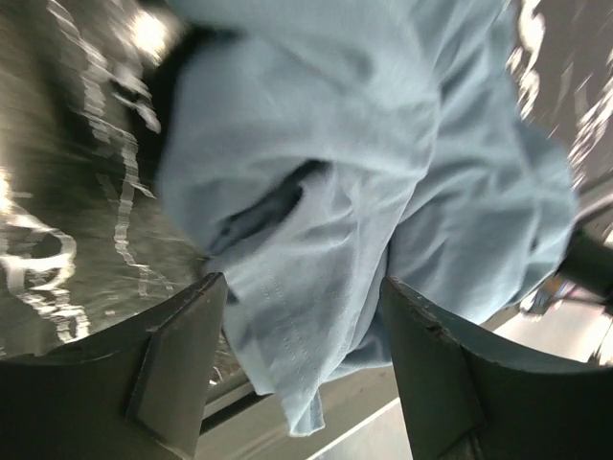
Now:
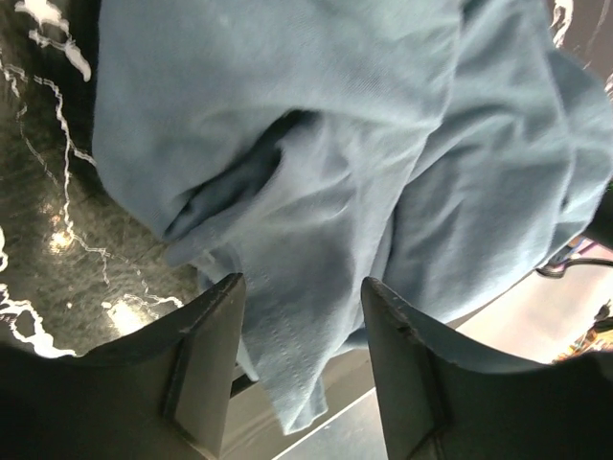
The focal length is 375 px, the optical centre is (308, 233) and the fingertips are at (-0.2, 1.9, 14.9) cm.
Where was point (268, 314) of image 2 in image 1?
[281, 324]
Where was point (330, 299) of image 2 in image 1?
[333, 313]
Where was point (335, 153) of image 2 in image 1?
[341, 194]
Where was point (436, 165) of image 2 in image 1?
[424, 208]
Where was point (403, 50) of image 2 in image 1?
[396, 117]
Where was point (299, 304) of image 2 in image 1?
[307, 316]
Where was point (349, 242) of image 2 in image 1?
[350, 268]
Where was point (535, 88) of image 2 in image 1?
[504, 148]
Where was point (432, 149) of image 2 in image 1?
[420, 194]
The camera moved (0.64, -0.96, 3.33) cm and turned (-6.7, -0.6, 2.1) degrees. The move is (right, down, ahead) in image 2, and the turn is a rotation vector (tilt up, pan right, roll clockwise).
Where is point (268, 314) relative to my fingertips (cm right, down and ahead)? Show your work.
Match in image 1: (281, 324)
Lens distortion: small
Without the rotation = (281, 324) rotated by (6.7, 0.6, -2.1) degrees = (288, 279)
Parallax in y = 279 − 314 = -35 px
Pixels from centre = 279 − 233 = 46 px
Depth = (focal length × move down − pixels from centre × move ahead) / parallax = (375 × (-0.96) − 46 × 3.33) / (-35) = (-360 − 153.18) / (-35) = -513.18 / (-35) = 14.7 cm
Right of the camera = (x − centre x) × depth / focal length = (268 − 308) × 14.7 / 375 = -1.6 cm
Down from the camera = (y − centre y) × depth / focal length = (314 − 233) × 14.7 / 375 = 3.2 cm
From the fingertips = (right, down, depth) − fingertips = (-1.6, 3.2, 14.7) − (-0.2, 1.9, 14.9) = (-1.4, 1.3, -0.2) cm
Between the fingers? yes
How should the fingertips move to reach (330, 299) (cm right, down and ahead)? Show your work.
Match in image 1: (333, 313)
Lens distortion: small
Without the rotation = (333, 313) rotated by (6.7, 0.6, -2.1) degrees = (339, 267)
Parallax in y = 267 − 299 = -32 px
Pixels from centre = 267 − 233 = 34 px
Depth = (focal length × move down − pixels from centre × move ahead) / parallax = (375 × (-0.96) − 34 × 3.33) / (-32) = (-360 − 113.22) / (-32) = -473.22 / (-32) = 14.8 cm
Right of the camera = (x − centre x) × depth / focal length = (330 − 308) × 14.8 / 375 = 0.9 cm
Down from the camera = (y − centre y) × depth / focal length = (299 − 233) × 14.8 / 375 = 2.6 cm
From the fingertips = (right, down, depth) − fingertips = (0.9, 2.6, 14.8) − (-0.2, 1.9, 14.9) = (1.1, 0.7, -0.1) cm
Between the fingers? yes
